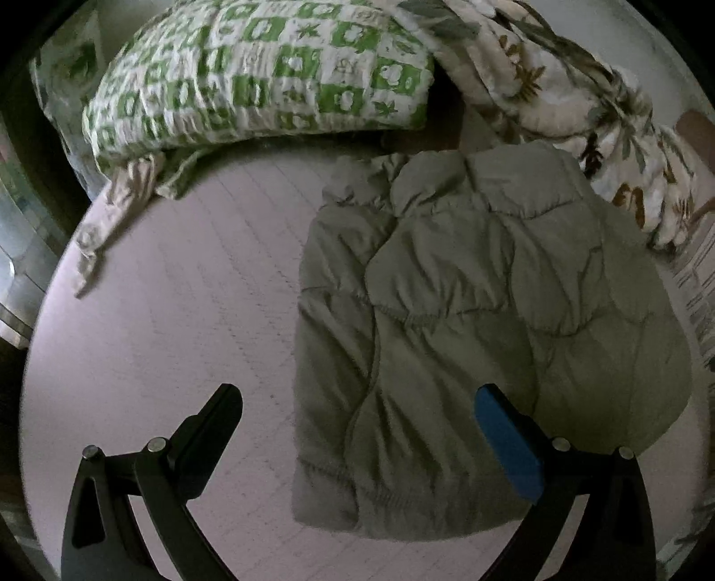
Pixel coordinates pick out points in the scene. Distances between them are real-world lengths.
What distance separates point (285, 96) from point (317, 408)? ~280 millimeters
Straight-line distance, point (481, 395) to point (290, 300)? approx 186 millimeters
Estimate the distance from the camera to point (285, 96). It's roughly 210 millimeters from the lens.
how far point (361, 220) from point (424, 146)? Around 238 millimeters, point to point.
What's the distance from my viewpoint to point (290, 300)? I'd estimate 241 millimeters.
